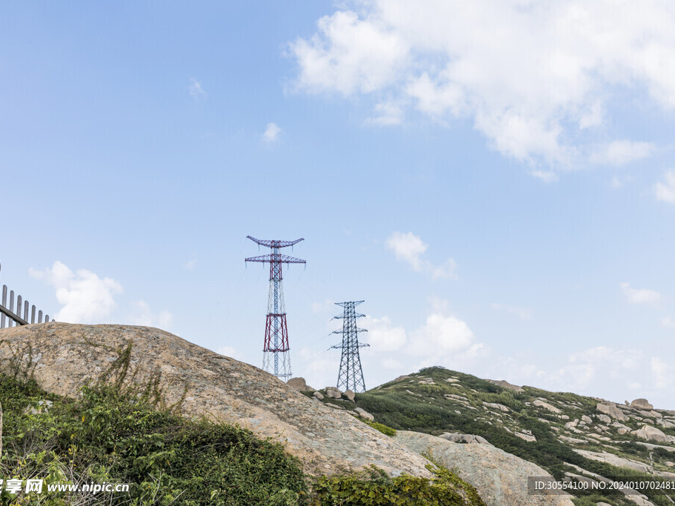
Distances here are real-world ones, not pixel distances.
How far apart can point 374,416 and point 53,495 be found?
16.2 metres

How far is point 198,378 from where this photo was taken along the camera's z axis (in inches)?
347

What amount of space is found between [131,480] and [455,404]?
22270 mm

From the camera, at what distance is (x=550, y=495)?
9776 mm

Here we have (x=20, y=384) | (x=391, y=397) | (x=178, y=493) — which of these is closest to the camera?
(x=178, y=493)

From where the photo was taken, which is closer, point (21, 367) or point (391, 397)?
point (21, 367)

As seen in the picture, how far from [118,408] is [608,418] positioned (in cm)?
2864

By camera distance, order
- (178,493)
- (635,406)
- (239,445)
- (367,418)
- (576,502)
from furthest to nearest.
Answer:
(635,406) > (367,418) > (576,502) > (239,445) > (178,493)

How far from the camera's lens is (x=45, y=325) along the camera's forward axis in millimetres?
10420

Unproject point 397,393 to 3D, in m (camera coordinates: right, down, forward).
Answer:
(2.95, 6.88, 27.01)

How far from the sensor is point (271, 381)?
9493 millimetres

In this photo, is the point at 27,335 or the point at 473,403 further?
the point at 473,403

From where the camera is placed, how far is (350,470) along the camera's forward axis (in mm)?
7098

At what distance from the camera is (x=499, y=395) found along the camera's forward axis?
30533 mm

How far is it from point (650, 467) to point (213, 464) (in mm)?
16596

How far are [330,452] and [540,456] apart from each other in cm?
1074

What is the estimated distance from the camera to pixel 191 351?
32.4ft

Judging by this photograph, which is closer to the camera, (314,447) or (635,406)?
(314,447)

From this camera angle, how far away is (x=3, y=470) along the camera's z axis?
17.7 feet

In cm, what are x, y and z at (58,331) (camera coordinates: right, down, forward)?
(-499, 141, 1003)

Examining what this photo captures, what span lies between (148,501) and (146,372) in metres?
3.57

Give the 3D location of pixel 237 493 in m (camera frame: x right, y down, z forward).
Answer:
(-1.12, 2.70, 6.22)

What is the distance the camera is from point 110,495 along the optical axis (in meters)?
5.51
